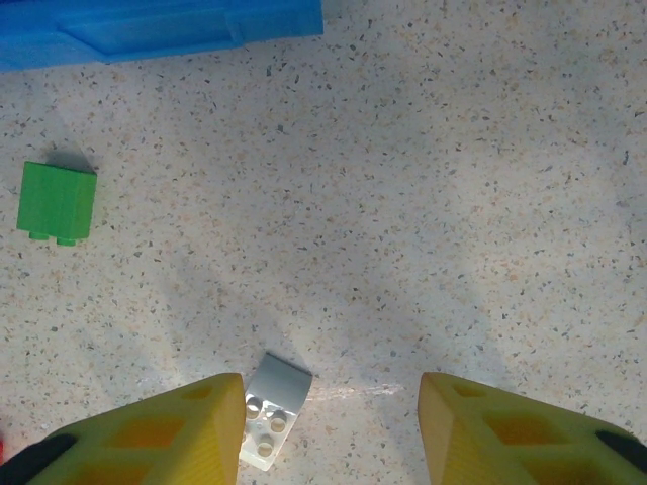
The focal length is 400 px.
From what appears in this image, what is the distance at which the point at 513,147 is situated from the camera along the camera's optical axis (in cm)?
21.8

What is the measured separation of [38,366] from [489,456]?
0.274 m

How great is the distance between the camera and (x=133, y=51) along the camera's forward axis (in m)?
0.189

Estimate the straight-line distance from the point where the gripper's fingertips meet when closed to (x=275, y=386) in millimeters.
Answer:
137

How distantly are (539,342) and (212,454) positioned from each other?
21.4cm

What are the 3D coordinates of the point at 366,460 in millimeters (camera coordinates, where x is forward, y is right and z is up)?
(239, 25, -130)

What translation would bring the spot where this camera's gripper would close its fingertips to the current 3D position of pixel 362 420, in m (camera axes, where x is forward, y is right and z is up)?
(0.143, 0.021, -0.070)

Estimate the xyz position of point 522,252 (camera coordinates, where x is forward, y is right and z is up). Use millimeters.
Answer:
(223, 112, -3)

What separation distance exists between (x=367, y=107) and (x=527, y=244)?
118 mm

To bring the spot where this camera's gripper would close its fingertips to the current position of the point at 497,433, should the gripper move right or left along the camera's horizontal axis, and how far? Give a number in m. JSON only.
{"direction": "right", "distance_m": 0.030}

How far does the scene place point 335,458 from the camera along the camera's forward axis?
0.239 meters

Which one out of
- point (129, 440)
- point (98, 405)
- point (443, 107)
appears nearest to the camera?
point (129, 440)

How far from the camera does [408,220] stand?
224 mm

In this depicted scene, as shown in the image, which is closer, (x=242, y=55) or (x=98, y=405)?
(x=242, y=55)

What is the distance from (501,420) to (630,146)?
0.218 metres

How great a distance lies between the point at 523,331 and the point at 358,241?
0.358 feet

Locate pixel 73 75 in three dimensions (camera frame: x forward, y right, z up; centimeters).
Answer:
(22.2, -14.3, 9.7)

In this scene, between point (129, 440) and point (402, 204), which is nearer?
point (129, 440)

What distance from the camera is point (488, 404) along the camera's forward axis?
0.237 ft

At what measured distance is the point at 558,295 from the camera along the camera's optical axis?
22.5 cm

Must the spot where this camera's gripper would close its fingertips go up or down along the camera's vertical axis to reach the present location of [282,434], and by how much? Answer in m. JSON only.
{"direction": "down", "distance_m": 0.069}

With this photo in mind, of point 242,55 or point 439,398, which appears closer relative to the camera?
point 439,398

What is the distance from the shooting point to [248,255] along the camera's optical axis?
9.01 inches

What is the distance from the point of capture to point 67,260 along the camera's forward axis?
23.3 cm

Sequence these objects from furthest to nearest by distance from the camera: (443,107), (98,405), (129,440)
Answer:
(98,405) → (443,107) → (129,440)

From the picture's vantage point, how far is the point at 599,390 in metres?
0.229

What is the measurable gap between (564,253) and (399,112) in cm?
12.2
